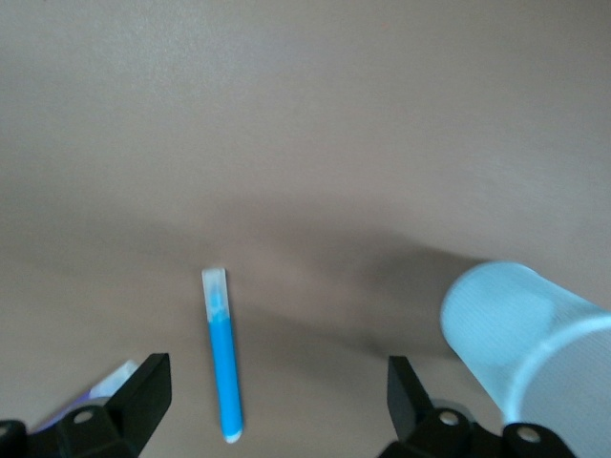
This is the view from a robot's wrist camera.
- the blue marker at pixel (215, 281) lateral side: left
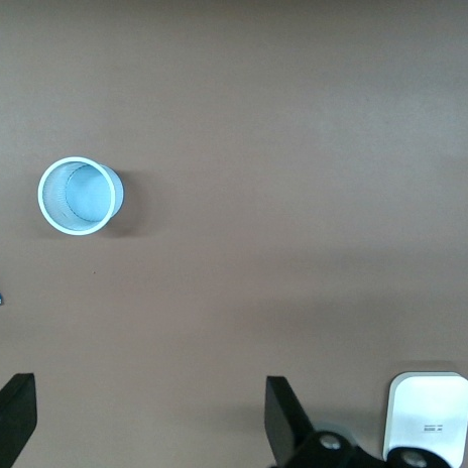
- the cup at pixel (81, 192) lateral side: left
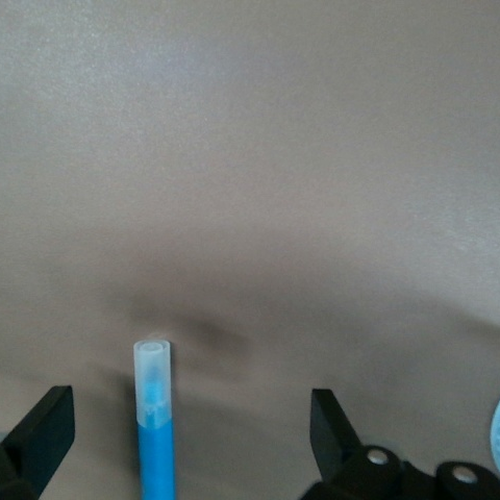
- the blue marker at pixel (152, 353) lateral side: left
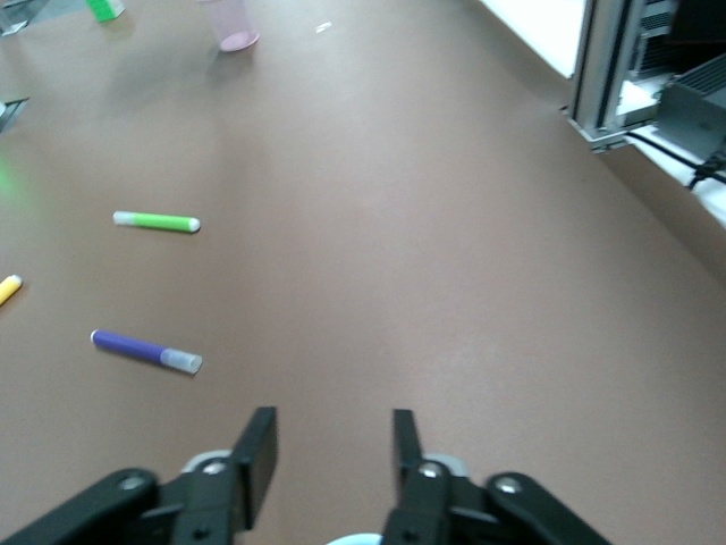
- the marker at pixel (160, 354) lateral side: left
